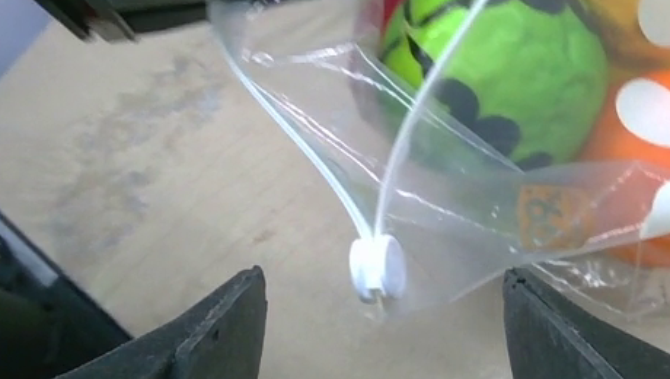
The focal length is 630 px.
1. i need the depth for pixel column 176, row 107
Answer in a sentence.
The depth of pixel column 176, row 107 is 0.470 metres.
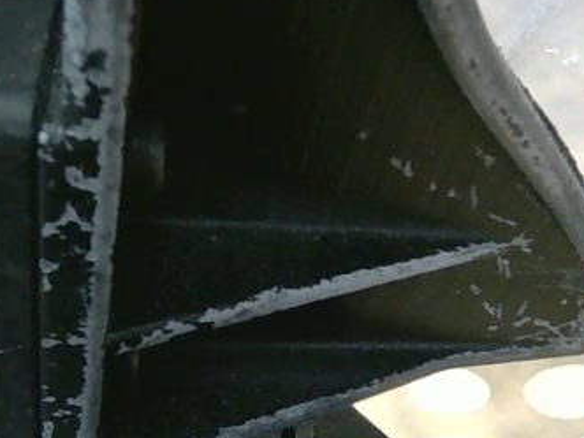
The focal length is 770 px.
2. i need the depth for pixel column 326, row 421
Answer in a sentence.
The depth of pixel column 326, row 421 is 0.101 metres.
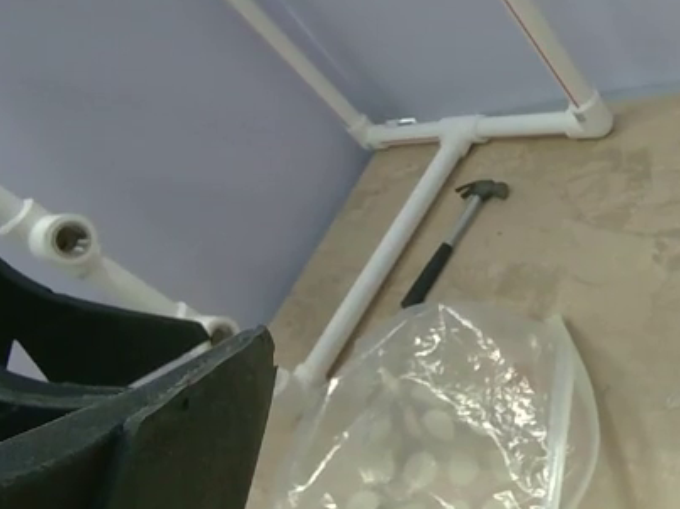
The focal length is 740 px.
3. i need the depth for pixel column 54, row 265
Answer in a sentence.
The depth of pixel column 54, row 265 is 0.596 metres.
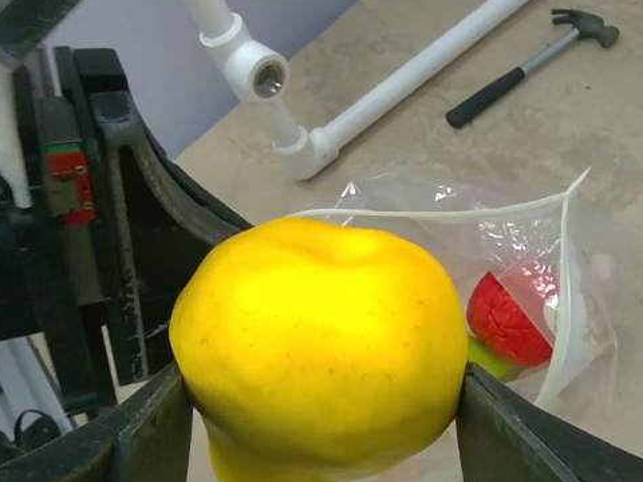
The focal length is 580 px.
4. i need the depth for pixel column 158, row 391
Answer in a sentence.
The depth of pixel column 158, row 391 is 0.114 metres.
